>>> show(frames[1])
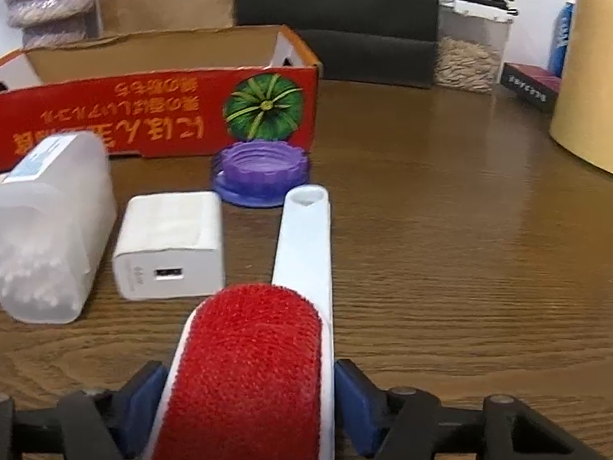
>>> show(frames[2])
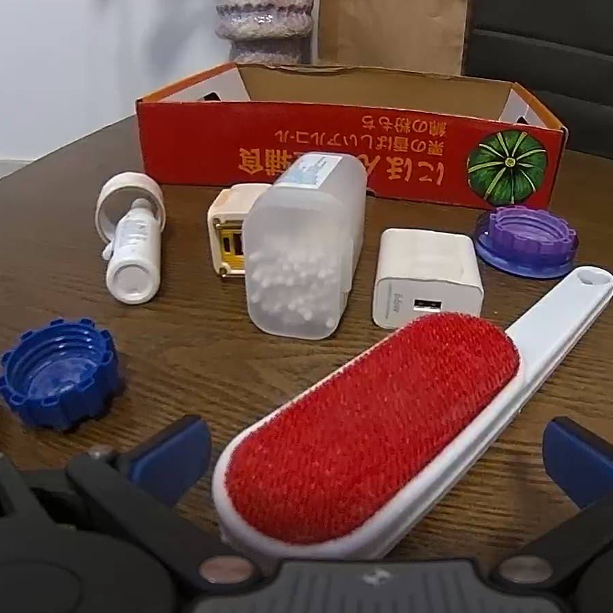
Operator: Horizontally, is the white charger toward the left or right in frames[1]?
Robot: Left
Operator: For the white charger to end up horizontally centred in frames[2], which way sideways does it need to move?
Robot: Left
